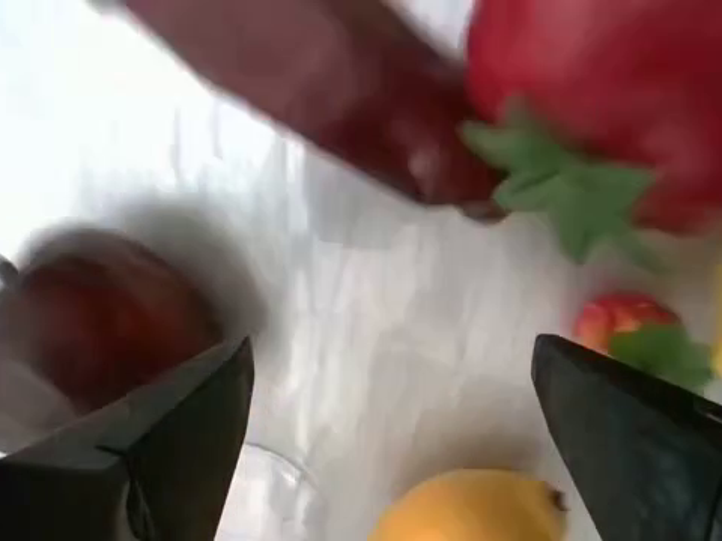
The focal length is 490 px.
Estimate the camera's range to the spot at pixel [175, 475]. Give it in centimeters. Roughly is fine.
It's 7 cm away.

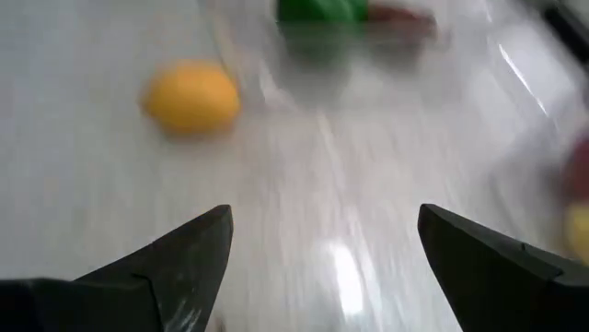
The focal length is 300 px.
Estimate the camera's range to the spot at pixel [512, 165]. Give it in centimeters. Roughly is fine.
It's 26 cm away.

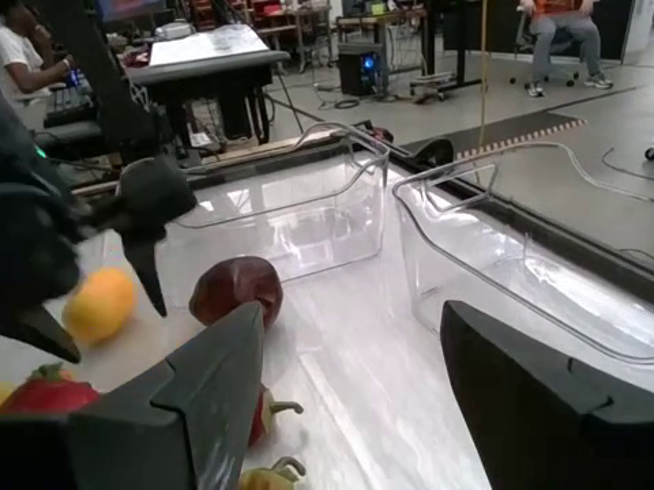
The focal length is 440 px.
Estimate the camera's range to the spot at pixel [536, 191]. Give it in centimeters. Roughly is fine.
It's 254 cm away.

